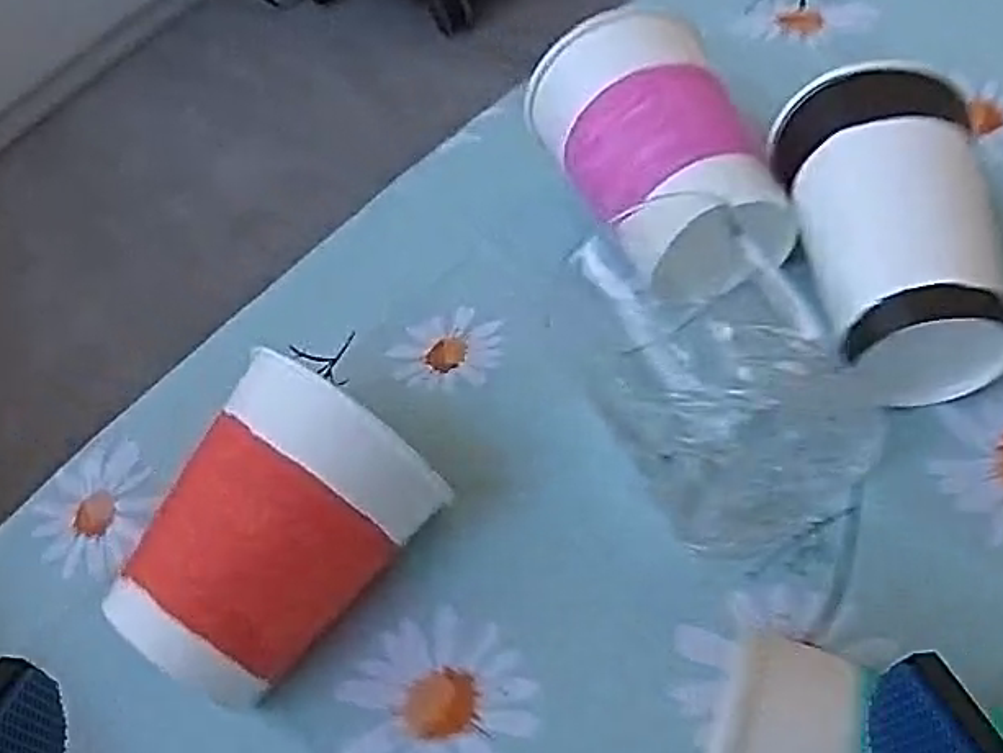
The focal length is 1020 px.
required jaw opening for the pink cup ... 0.061 metres
